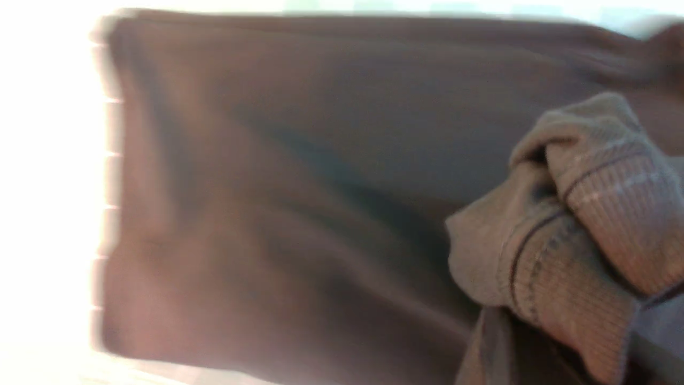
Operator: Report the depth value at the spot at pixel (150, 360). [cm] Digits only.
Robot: 37.7
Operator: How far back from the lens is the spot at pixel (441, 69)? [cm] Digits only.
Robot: 31.2
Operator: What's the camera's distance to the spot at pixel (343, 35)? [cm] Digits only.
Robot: 32.8
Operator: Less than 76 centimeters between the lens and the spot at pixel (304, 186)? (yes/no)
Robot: Yes.
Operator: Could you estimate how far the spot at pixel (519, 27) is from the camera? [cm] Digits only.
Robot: 29.8
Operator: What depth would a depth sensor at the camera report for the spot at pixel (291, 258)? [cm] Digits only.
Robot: 33.7
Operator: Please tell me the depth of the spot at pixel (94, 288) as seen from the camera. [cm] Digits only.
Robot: 39.2
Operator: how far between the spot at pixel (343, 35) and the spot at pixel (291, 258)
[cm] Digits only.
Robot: 15.6
